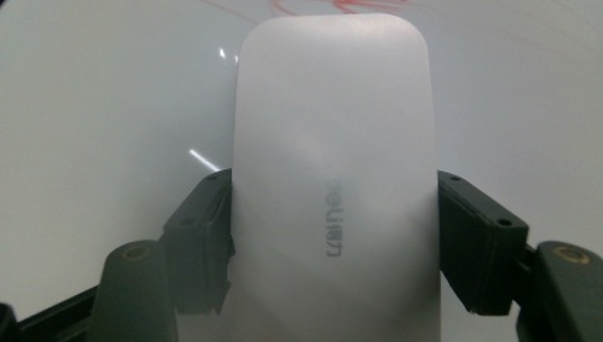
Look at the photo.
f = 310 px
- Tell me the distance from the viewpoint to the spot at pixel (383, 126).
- 0.089 meters
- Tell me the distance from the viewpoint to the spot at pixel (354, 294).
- 0.084 meters
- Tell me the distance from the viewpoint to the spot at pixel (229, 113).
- 0.129 meters
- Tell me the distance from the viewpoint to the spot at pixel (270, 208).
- 0.087 meters
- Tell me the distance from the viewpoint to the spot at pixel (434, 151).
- 0.088 meters
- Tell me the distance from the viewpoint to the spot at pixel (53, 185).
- 0.132 meters
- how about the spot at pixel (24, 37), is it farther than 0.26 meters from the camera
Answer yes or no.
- No
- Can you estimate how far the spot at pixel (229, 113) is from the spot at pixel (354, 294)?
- 0.086 meters
